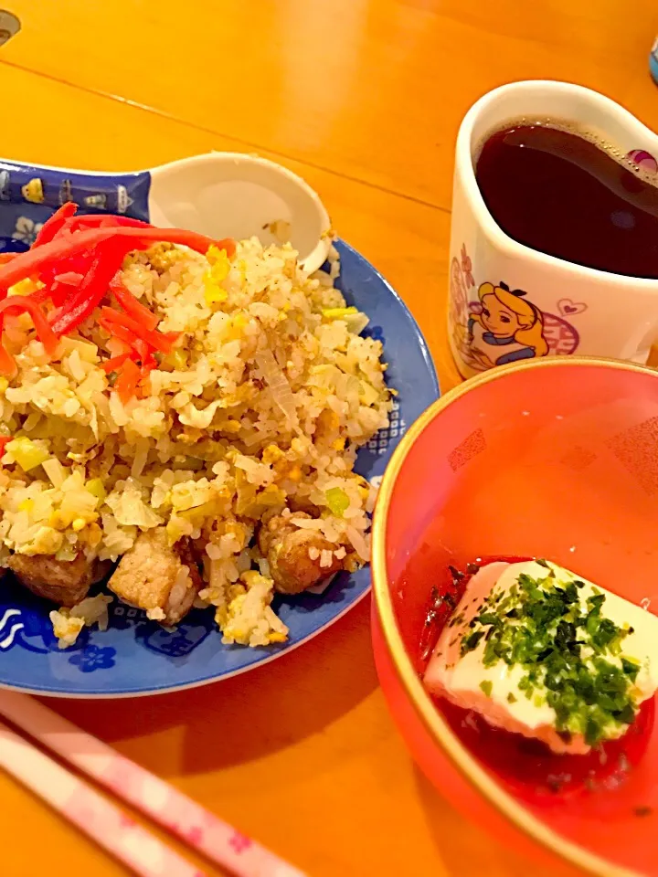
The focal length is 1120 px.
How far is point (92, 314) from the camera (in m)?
0.318
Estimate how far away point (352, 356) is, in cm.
34.2
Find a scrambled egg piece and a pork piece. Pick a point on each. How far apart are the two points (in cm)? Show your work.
Scrambled egg piece: at (251, 613), depth ≈ 28.7 cm
Pork piece: at (158, 576), depth ≈ 28.9 cm
Difference in the image plane ≈ 2.6 cm
Depth difference = 28.9 - 28.7 = 0.2 cm
Straight-line distance = sqrt(difference in the image plane^2 + depth difference^2) = sqrt(2.6^2 + 0.2^2) = 2.6 cm
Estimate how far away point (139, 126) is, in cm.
42.5
